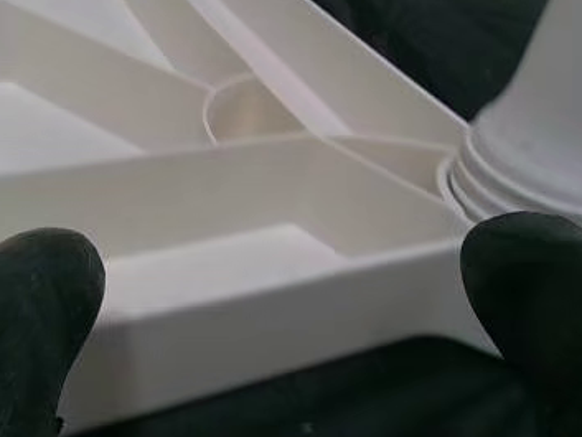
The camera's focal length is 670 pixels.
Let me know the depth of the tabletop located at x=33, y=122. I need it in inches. 7.6 in
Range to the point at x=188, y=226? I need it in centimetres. 16.0 cm
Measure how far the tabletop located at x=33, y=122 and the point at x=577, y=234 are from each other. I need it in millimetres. 156 mm
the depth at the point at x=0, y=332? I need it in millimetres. 68 mm
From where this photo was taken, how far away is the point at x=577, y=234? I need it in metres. 0.090 m
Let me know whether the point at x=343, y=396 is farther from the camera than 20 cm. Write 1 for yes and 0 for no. 0
